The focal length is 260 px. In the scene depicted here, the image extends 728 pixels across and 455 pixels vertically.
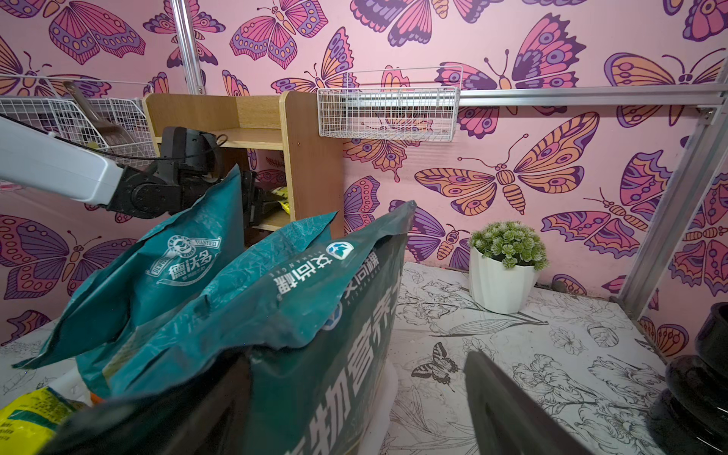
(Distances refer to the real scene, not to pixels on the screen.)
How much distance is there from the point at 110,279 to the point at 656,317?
35.56 inches

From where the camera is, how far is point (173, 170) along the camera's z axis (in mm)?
369

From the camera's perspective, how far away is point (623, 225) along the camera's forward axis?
0.560 m

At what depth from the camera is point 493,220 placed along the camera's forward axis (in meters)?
0.650

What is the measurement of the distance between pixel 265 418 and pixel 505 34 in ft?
2.290

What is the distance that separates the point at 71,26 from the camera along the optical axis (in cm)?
55.5

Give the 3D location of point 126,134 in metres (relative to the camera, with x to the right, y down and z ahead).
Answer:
(-0.535, -0.192, 0.589)

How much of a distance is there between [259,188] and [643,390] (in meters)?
0.703

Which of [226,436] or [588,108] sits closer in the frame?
[226,436]

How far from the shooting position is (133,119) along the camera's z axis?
2.119 feet

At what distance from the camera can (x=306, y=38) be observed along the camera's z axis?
66.3 centimetres

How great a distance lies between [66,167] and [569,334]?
2.633 feet

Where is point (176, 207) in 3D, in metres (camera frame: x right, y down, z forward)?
(-0.258, -0.022, 0.364)

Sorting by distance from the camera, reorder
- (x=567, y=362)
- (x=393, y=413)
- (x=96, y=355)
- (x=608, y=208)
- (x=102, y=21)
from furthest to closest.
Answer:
(x=102, y=21)
(x=608, y=208)
(x=567, y=362)
(x=393, y=413)
(x=96, y=355)

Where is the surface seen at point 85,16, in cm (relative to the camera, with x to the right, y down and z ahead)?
(-61.1, -43.3, 57.2)

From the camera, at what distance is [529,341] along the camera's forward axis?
47.9cm

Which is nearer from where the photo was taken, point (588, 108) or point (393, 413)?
point (393, 413)

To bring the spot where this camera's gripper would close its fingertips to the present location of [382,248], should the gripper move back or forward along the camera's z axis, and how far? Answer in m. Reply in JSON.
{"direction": "forward", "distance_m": 0.078}

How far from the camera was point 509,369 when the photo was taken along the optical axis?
1.405 feet

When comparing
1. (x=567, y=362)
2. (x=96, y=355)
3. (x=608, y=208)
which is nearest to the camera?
(x=96, y=355)

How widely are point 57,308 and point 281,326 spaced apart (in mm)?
822

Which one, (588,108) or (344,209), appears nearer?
(588,108)

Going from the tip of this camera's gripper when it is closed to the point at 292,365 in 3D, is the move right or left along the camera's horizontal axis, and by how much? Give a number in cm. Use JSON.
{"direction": "left", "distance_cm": 2.5}

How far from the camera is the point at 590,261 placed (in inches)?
23.71

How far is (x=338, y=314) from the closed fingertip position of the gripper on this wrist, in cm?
3.6

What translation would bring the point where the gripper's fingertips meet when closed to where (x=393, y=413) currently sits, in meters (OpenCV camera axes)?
(0.050, 0.204, 0.273)

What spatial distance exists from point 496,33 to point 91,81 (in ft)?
2.992
